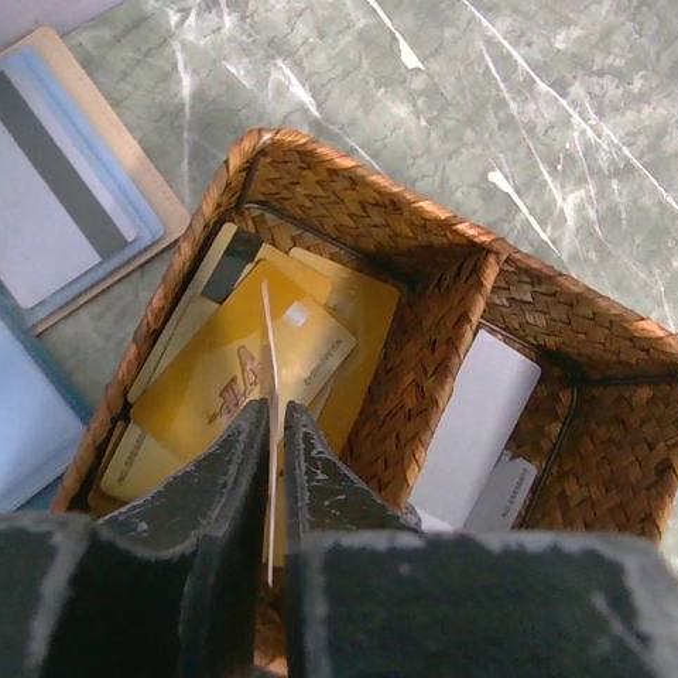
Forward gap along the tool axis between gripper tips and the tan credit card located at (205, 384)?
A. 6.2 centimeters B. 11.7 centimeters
A
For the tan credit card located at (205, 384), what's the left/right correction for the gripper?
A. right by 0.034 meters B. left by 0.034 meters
B
